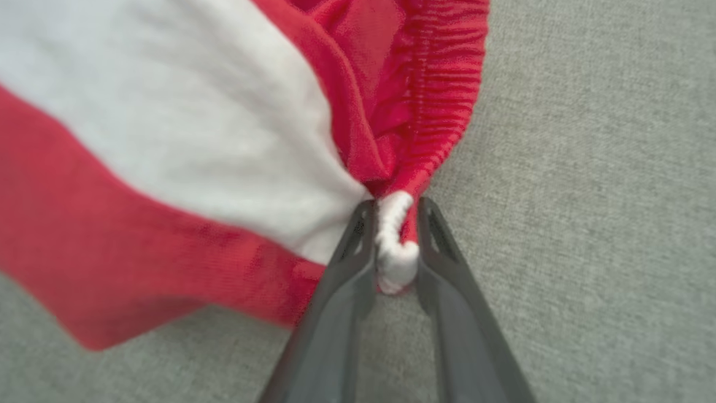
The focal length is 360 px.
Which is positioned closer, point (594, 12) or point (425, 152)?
point (425, 152)

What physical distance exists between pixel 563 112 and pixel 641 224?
4.2 cm

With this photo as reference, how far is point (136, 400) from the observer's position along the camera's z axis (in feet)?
0.313

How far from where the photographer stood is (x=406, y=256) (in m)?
0.082

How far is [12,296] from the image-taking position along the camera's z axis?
11.4cm

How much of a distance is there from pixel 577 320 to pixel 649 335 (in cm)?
1.7

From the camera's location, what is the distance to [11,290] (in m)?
0.115

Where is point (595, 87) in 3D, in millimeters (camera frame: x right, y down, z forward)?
(82, -39, 115)

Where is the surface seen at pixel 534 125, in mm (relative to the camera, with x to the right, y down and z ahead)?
(57, -24, 111)

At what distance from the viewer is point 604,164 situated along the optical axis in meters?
0.101

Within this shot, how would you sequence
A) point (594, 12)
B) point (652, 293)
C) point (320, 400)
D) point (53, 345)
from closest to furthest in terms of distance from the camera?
1. point (320, 400)
2. point (652, 293)
3. point (53, 345)
4. point (594, 12)

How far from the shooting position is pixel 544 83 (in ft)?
0.388

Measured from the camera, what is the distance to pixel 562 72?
0.120 metres

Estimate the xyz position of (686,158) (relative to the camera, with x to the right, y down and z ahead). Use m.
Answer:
(0.099, -0.013, 0.099)

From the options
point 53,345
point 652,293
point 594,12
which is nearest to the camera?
point 652,293

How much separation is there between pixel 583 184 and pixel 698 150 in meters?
0.040

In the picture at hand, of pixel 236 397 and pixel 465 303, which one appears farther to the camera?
pixel 236 397

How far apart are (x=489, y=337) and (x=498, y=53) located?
108 millimetres

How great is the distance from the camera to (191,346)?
9.8 centimetres

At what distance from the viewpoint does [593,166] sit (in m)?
0.101

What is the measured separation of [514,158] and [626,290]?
0.045 metres

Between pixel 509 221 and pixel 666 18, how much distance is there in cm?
11.9

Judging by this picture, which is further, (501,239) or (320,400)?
(501,239)
